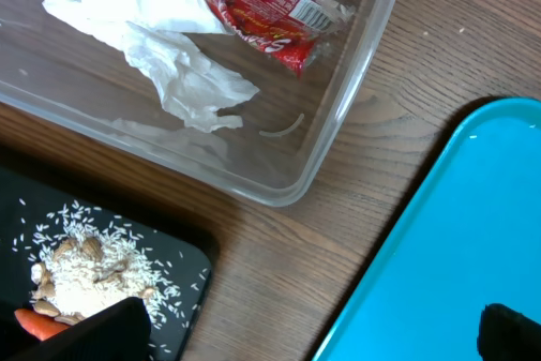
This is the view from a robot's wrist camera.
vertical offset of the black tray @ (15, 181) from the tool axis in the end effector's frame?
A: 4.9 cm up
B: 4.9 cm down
B
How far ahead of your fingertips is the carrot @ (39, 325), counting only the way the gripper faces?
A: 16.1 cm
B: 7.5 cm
A
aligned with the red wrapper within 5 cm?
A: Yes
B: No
B
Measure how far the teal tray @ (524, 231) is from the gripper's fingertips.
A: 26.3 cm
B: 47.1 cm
A
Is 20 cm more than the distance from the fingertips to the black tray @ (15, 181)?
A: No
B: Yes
A
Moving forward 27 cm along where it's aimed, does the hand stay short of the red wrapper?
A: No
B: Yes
A
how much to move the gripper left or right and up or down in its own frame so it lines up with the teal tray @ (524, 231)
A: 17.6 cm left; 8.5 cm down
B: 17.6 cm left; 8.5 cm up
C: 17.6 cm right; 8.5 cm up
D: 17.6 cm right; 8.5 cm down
D
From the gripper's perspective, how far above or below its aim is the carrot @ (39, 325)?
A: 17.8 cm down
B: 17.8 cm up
A
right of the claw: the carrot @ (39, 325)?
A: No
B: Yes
A
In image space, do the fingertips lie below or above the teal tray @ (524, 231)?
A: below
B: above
A
